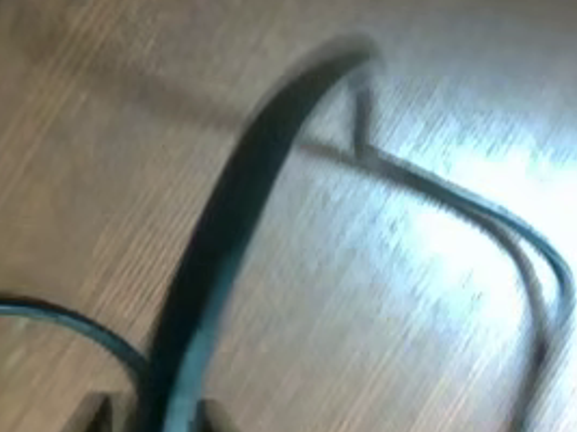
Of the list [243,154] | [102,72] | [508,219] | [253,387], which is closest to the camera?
[102,72]

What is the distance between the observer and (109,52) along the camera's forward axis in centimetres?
22.1

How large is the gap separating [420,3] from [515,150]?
2.63 inches

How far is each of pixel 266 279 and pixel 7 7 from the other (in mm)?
128

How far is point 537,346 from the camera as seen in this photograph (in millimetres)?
301

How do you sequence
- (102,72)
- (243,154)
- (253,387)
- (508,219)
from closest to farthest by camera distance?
(102,72) < (243,154) < (253,387) < (508,219)

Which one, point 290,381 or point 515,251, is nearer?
point 290,381

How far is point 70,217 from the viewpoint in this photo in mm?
227

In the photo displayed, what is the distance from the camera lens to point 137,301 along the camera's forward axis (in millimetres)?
241

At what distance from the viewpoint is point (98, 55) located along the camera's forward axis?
0.220m

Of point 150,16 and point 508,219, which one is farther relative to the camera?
point 508,219

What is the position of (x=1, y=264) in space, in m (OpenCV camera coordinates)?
(-0.096, 0.017, 0.222)

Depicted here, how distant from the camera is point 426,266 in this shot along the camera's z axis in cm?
27.7

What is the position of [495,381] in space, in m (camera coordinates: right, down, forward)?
(0.079, 0.065, 0.298)

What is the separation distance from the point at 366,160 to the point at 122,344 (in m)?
0.108

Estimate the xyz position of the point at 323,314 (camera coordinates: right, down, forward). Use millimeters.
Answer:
(11, 36, 266)

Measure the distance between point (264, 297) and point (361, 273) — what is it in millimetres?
38

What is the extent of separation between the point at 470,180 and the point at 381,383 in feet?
0.273

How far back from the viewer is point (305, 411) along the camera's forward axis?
0.272 m

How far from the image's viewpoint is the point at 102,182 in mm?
228

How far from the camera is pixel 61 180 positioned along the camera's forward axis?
0.224 metres

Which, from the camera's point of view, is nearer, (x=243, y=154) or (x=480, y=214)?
(x=243, y=154)

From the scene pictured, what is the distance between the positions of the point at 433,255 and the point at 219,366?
0.294 ft
